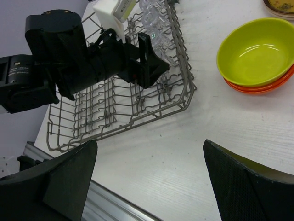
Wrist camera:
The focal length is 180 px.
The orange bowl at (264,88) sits 8.5in from the gripper's fingertips.
